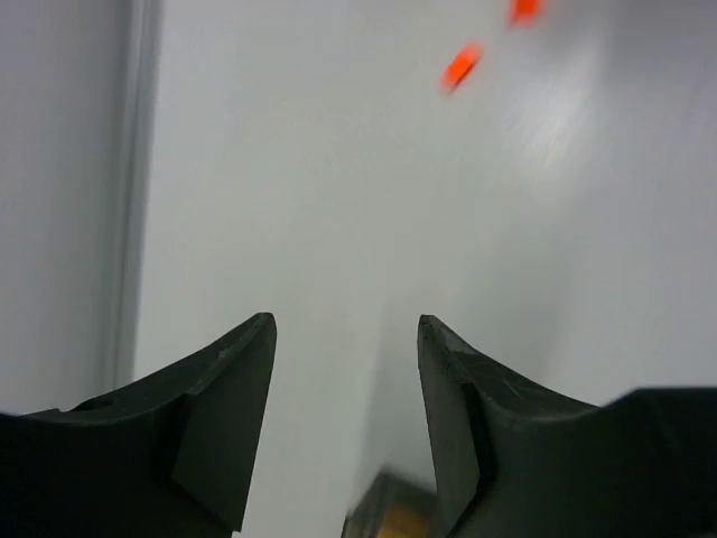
The photo places the spot at (171, 411) at a depth of 7 cm.
Measured from the camera, the spot at (495, 229) is 29 cm away.
The camera's distance to the spot at (255, 481) comes out to 39 cm.
The distance between the lens and the spot at (119, 225) is 42 cm.
